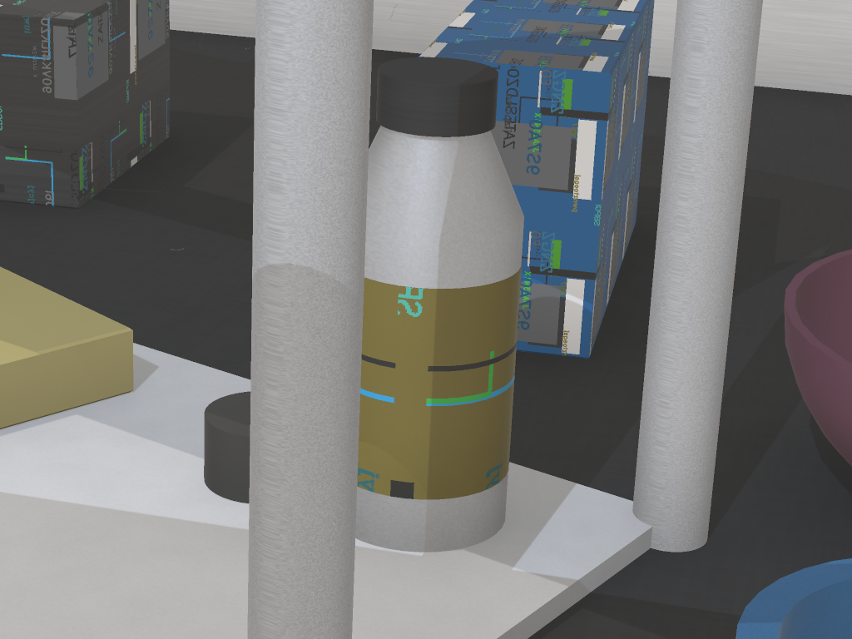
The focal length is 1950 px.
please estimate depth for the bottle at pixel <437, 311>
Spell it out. four hundred eighty-two millimetres
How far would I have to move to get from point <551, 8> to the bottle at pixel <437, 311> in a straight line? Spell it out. two hundred sixty-six millimetres
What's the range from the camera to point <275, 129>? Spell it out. three hundred forty-seven millimetres
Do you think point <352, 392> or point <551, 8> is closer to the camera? point <352, 392>
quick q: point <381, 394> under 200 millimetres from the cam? nope
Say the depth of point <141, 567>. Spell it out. four hundred ninety millimetres
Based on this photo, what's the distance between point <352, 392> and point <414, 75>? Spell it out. one hundred thirty-three millimetres
